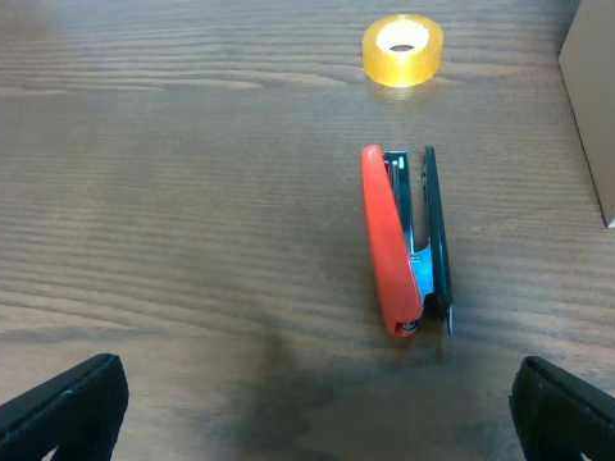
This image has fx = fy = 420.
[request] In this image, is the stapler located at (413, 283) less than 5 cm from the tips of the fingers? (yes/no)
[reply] no
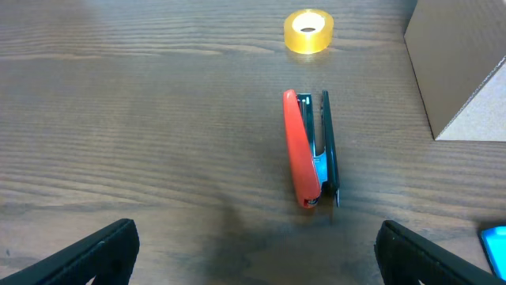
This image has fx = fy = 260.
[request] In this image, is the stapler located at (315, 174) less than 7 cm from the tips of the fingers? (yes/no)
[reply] no
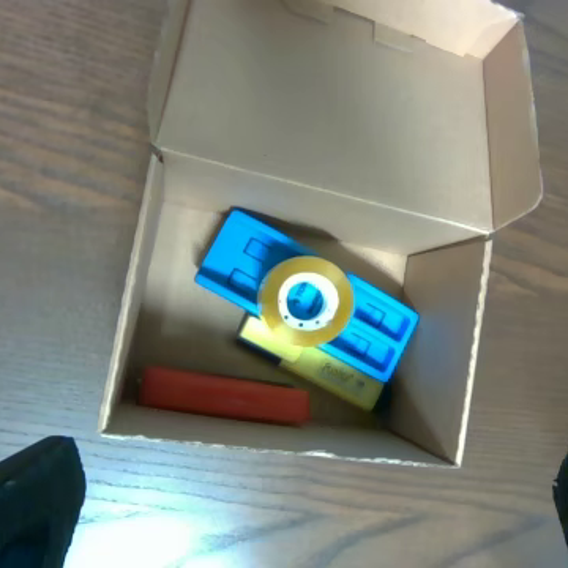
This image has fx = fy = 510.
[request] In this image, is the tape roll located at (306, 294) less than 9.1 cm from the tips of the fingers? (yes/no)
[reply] no
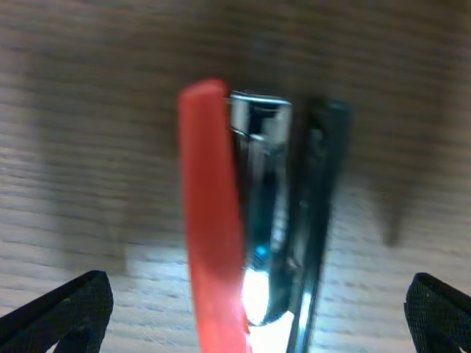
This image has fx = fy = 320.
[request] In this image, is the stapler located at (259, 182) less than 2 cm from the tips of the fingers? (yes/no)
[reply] no
